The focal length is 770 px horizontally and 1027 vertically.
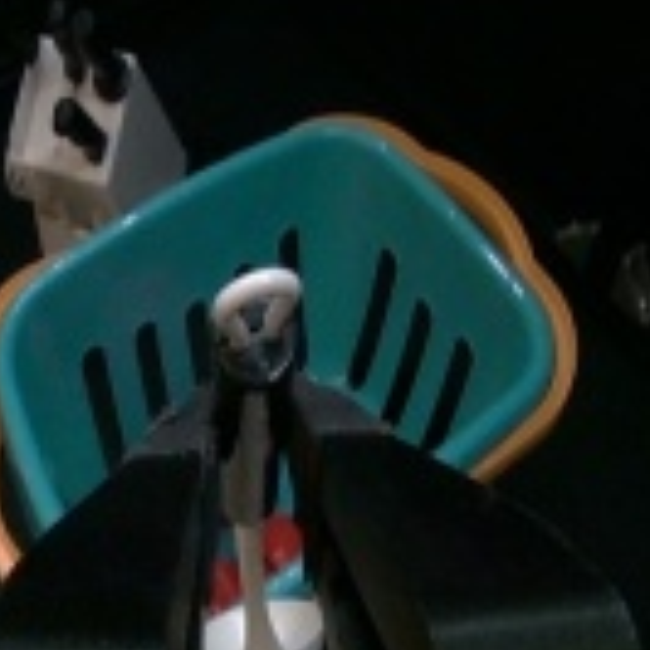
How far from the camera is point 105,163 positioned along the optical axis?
1.536ft

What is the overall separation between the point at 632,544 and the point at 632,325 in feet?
0.420

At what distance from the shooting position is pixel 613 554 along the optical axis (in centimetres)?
46.9

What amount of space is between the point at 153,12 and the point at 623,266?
0.466m

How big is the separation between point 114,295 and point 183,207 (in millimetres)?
52

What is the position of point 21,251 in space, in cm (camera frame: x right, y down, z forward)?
(-23.7, -4.3, 57.4)

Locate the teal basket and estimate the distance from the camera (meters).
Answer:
[325,290], 0.492 meters

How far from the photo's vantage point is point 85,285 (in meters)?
0.393

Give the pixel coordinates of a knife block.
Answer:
(95, 134)

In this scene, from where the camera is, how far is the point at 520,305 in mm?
386

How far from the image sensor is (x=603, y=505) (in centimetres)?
48.8

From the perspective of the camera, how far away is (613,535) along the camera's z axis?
0.476 meters

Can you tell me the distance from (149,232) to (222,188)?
0.047 m

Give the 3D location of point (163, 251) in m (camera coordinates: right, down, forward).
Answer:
(-0.090, -0.030, 0.418)

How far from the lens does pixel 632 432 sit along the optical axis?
1.704ft

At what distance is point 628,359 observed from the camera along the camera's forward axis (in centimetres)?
55.4
